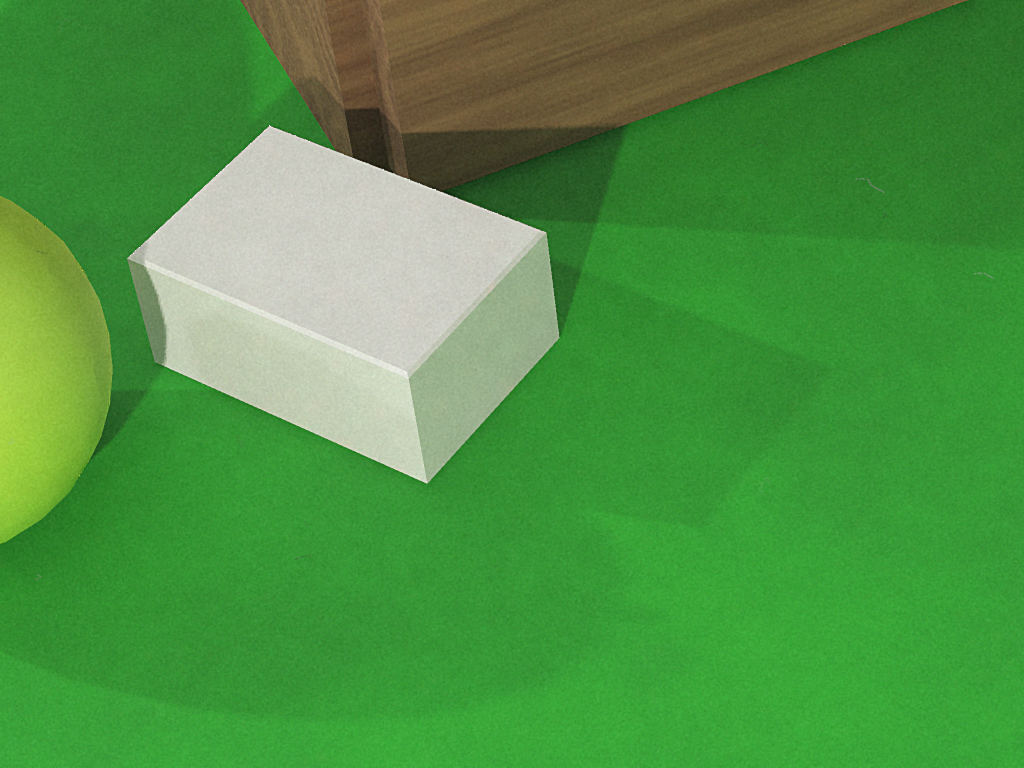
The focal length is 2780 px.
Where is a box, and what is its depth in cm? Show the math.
Pixel: (348, 300)
Endpoints: (171, 217), (524, 375)
Apparent span = sqrt((524 - 171)^2 + (375 - 217)^2) = 387 px
Physical span: about 7.9 cm
Distance = focal length * physical span / apparent span = 2780 * 7.9 / 387 = 56.7 cm
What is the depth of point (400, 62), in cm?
58.0
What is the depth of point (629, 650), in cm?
51.5
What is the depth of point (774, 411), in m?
0.554
